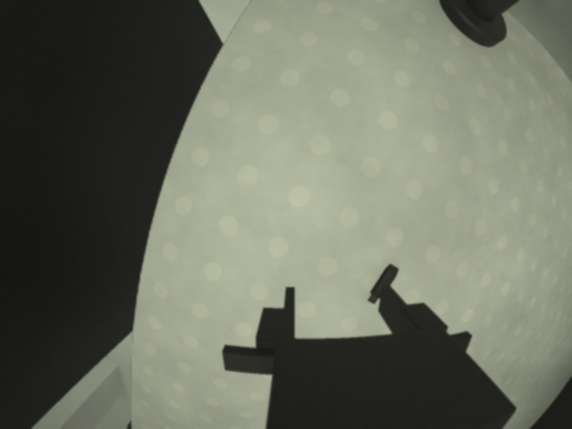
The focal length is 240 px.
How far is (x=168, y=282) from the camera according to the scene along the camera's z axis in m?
0.202

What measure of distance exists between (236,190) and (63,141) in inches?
15.04

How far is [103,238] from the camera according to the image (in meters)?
0.502

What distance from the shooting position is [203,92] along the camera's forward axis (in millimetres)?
180

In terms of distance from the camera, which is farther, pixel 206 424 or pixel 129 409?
pixel 129 409

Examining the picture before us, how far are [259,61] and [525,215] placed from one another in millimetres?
317

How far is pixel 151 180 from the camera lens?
2.136 feet

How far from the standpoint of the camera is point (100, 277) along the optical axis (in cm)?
52.6

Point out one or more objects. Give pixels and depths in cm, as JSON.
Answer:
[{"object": "plug", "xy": [382, 281], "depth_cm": 18.6}]

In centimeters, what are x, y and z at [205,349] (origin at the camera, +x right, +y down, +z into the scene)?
(-8.1, 13.5, 21.0)

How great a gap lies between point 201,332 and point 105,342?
2.483 feet

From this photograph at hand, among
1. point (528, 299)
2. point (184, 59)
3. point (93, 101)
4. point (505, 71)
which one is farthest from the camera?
point (184, 59)

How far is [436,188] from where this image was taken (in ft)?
0.594

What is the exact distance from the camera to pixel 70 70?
23.0cm

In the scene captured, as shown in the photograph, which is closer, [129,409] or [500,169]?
[500,169]

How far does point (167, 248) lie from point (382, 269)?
7.43 inches

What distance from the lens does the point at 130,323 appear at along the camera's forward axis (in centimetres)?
78.0

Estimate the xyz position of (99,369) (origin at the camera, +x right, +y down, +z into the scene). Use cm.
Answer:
(-127.4, 106.0, 106.9)
